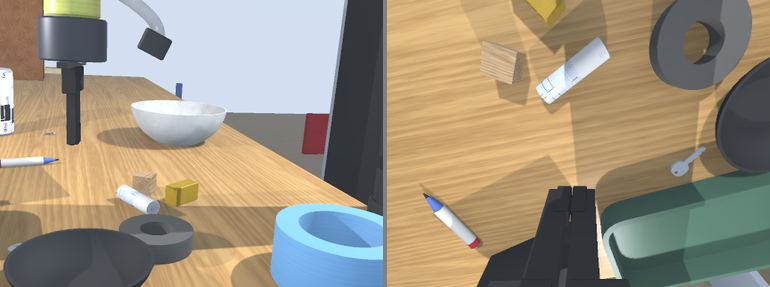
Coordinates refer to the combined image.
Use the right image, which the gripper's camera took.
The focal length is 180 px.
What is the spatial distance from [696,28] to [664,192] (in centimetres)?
16.6

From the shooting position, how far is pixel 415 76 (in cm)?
17.1

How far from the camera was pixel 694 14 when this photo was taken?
0.128 m

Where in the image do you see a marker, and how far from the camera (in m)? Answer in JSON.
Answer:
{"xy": [452, 222], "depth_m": 0.226}

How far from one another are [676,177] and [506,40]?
221 mm

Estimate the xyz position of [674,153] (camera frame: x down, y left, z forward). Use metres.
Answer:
(0.012, -0.107, 0.194)

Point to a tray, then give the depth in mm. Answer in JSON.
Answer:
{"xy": [710, 228], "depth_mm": 233}

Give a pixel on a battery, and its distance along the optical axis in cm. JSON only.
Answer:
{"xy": [574, 70], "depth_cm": 14.7}

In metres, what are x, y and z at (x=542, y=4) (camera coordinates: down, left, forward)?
(-0.094, 0.023, 0.127)

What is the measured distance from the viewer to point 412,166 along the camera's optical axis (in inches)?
8.20

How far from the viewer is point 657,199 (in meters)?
0.203

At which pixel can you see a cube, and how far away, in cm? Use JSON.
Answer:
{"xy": [501, 62], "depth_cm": 14.1}

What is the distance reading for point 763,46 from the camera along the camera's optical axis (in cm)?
15.0

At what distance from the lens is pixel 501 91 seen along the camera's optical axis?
17.3cm

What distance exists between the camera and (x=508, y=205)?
8.94 inches

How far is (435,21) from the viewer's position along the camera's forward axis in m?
0.153

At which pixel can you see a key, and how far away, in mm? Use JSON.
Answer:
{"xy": [683, 165], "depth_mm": 196}

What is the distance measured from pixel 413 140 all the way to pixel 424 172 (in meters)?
0.038

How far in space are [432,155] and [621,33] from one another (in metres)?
0.221
